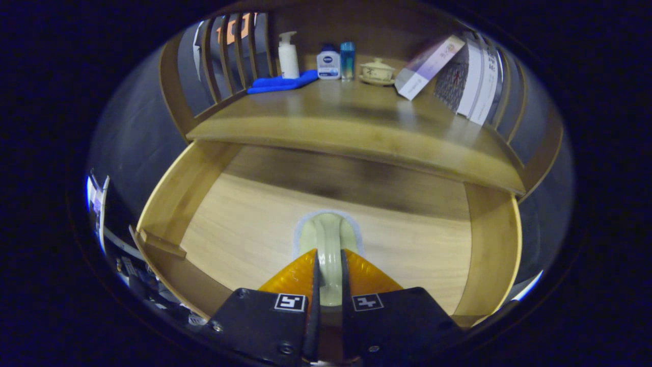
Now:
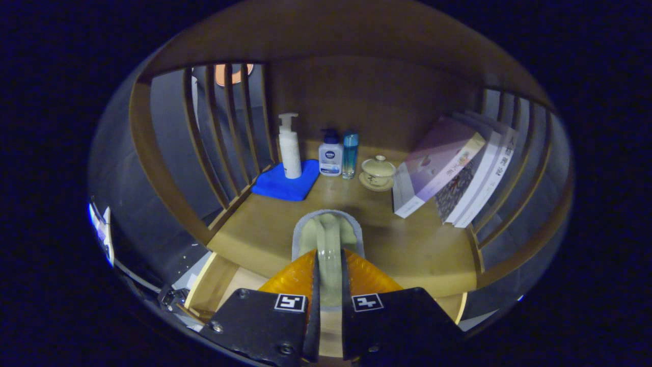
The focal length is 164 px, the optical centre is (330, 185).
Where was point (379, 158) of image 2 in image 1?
[377, 59]
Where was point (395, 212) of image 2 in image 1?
[398, 93]
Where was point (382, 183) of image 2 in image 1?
[382, 76]
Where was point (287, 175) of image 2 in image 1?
[284, 77]
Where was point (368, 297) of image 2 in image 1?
on the gripper
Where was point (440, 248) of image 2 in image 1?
[460, 129]
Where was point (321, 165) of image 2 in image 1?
[319, 70]
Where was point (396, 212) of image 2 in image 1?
[400, 92]
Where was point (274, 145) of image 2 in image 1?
[275, 63]
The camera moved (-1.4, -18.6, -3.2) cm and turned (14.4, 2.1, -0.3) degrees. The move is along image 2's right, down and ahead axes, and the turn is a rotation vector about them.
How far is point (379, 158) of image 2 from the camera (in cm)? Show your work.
Same point in image 1: (377, 59)
Lens distortion: too large to triangulate
Depth by eye ≈ 35.7 cm
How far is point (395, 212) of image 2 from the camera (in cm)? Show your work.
Same point in image 1: (398, 93)
Lens distortion: too large to triangulate
Depth by eye ≈ 30.6 cm
